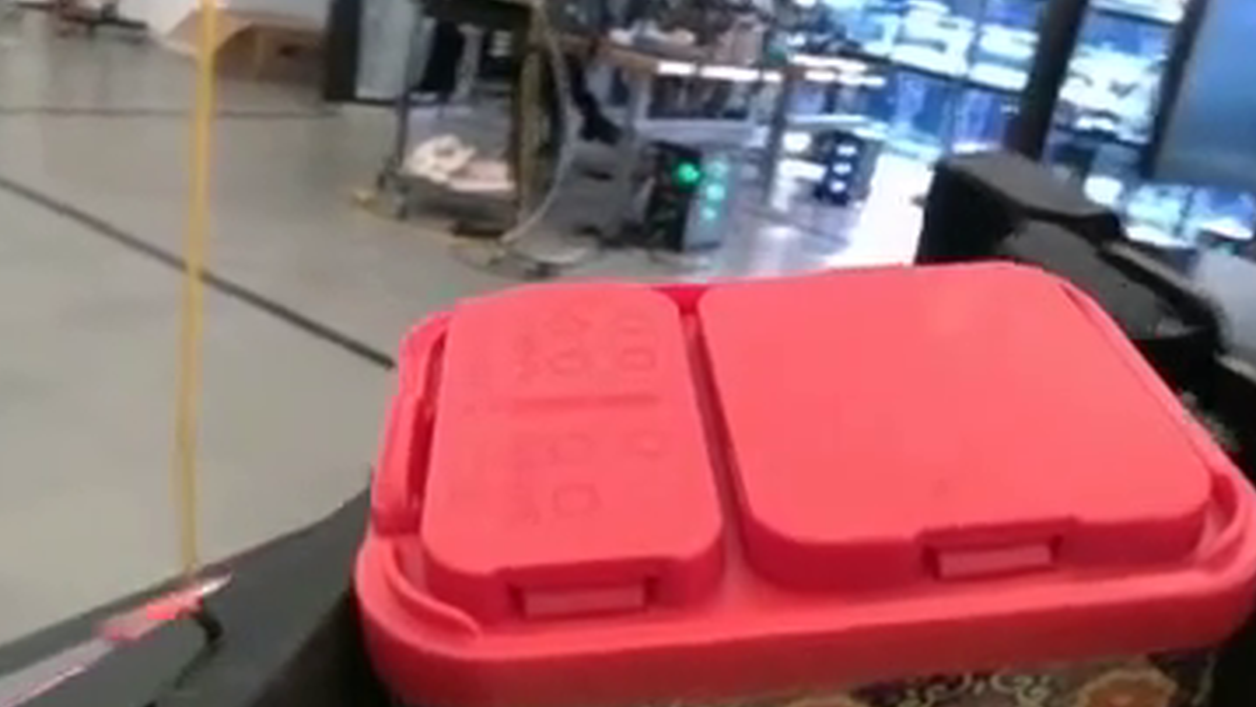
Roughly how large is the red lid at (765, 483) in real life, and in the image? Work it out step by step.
Physical size: about 6.3 cm
Edge pixels: (377, 509), (1218, 453)
Size in pixels = sqrt((1218 - 377)^2 + (509 - 453)^2) = 843 px
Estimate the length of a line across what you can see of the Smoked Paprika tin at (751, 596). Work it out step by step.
Physical size: about 6.2 cm
Edge pixels: (358, 596), (1254, 596)
Size in pixels = 1254 - 358 = 896 px
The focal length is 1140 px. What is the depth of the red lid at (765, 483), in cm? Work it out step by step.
Distance from the camera = focal length * physical size / size in pixels = 1140 * 6.3 / 843 = 8.5 cm
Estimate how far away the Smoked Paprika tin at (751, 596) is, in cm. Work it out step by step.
Distance from the camera = focal length * physical size / size in pixels = 1140 * 6.2 / 896 = 7.9 cm
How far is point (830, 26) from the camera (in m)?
5.522
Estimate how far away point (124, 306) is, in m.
3.058
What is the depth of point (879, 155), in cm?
545.9
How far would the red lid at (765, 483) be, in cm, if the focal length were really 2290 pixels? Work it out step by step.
Distance from the camera = focal length * physical size / size in pixels = 2290 * 6.3 / 843 = 17.1 cm
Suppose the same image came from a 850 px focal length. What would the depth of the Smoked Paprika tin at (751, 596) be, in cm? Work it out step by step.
Distance from the camera = focal length * physical size / size in pixels = 850 * 6.2 / 896 = 5.9 cm
